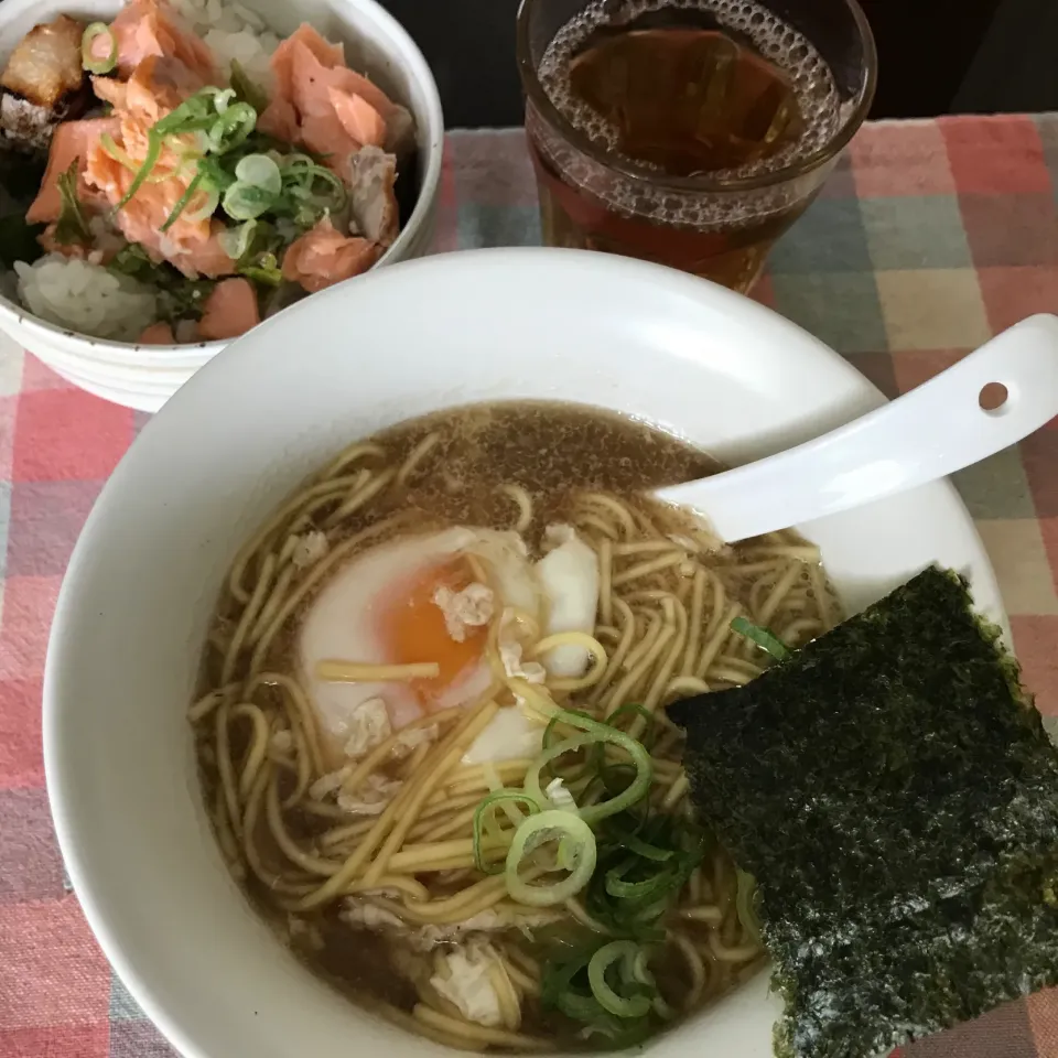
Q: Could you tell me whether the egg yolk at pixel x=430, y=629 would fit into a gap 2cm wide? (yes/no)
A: No
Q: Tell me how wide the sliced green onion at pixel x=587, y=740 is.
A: Approximately 2.4cm
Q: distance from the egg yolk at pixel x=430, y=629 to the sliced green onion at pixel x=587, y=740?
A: Approximately 4.6cm
